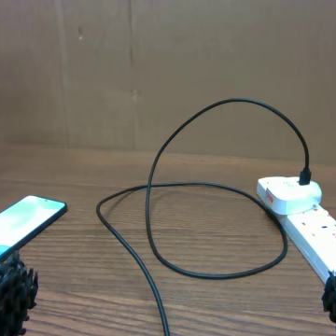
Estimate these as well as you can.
<question>Tell me how much farther the gripper must advance to line up with the socket @ [321, 233].</question>
<answer>23.0 cm</answer>
<question>In this picture, the socket @ [321, 233] is left of the gripper or right?</question>
<answer>Right</answer>
